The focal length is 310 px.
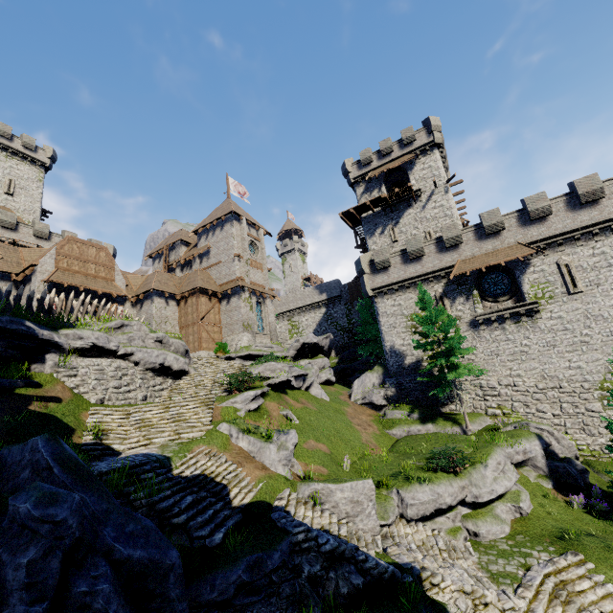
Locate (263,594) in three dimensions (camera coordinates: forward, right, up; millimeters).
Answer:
(7441, -1035, -6988)

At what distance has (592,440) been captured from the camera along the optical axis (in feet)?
63.4

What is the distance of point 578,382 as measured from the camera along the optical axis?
2062cm

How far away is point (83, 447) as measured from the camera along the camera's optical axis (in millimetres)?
11992

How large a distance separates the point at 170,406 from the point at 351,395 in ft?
54.9

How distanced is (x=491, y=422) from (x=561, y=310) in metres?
9.35

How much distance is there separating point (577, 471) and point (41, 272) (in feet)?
120

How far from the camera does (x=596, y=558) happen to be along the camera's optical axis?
11203mm

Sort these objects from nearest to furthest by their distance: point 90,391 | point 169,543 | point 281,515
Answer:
point 169,543
point 281,515
point 90,391

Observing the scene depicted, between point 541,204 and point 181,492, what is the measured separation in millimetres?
28201

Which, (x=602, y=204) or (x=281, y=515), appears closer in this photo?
(x=281, y=515)

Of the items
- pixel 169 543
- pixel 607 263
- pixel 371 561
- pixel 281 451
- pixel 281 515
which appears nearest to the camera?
pixel 169 543

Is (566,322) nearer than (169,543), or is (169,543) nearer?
(169,543)

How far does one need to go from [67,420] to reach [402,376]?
2244cm

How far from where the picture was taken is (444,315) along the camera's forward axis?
22.6 metres

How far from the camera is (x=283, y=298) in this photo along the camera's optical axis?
49.6 metres

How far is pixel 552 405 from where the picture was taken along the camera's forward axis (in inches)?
818

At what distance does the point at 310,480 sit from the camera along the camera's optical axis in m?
12.9

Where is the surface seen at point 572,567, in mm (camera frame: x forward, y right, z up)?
(10984, 9526, -9354)

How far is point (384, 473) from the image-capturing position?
1520 cm

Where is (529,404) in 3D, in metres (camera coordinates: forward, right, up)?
(21.23, 15.43, -6.80)

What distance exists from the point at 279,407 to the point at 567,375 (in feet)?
64.6
